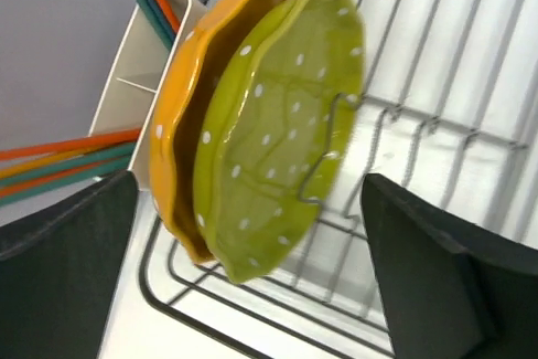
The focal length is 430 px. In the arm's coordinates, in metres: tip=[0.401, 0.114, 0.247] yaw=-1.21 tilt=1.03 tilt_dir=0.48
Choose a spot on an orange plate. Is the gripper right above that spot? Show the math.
Orange plate: pixel (179, 125)
Going straight down, the gripper lands at: (307, 185)
Error right in the image: about -0.048 m
Error up in the image: about 0.029 m
Image right, in the arm's axes = (cos(yaw), sin(yaw)) = (cos(-1.21), sin(-1.21)) = (0.353, -0.936)
Image up, in the arm's axes = (-sin(yaw), cos(yaw)) = (0.936, 0.353)
Move = error right * image right + error up * image up = -0.048 * (0.353, -0.936) + 0.029 * (0.936, 0.353) = (0.010, 0.055) m
Goal = tip + move = (0.401, 0.114) + (0.010, 0.055) = (0.411, 0.169) m
Length of the move = sqrt(0.010^2 + 0.055^2) = 0.056 m
Lined up (within 0.02 m)? 0.056 >= 0.02, so no
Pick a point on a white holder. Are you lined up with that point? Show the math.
White holder: pixel (137, 70)
Going straight down, the gripper lands at: (307, 185)
Error right in the image: about -0.104 m
Error up in the image: about 0.076 m
Image right, in the arm's axes = (cos(yaw), sin(yaw)) = (cos(-1.21), sin(-1.21)) = (0.353, -0.936)
Image up, in the arm's axes = (-sin(yaw), cos(yaw)) = (0.936, 0.353)
Move = error right * image right + error up * image up = -0.104 * (0.353, -0.936) + 0.076 * (0.936, 0.353) = (0.034, 0.124) m
Goal = tip + move = (0.401, 0.114) + (0.034, 0.124) = (0.435, 0.238) m
Length of the move = sqrt(0.034^2 + 0.124^2) = 0.129 m
Lined up (within 0.02 m)? 0.129 >= 0.02, so no
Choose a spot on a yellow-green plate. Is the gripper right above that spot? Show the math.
Yellow-green plate: pixel (269, 136)
Going straight down, the gripper lands at: (307, 185)
Error right in the image: about -0.016 m
Error up in the image: about 0.031 m
Image right, in the arm's axes = (cos(yaw), sin(yaw)) = (cos(-1.21), sin(-1.21)) = (0.353, -0.936)
Image up, in the arm's axes = (-sin(yaw), cos(yaw)) = (0.936, 0.353)
Move = error right * image right + error up * image up = -0.016 * (0.353, -0.936) + 0.031 * (0.936, 0.353) = (0.023, 0.026) m
Goal = tip + move = (0.401, 0.114) + (0.023, 0.026) = (0.424, 0.140) m
Length of the move = sqrt(0.023^2 + 0.026^2) = 0.035 m
Lined up (within 0.02 m)? 0.035 >= 0.02, so no
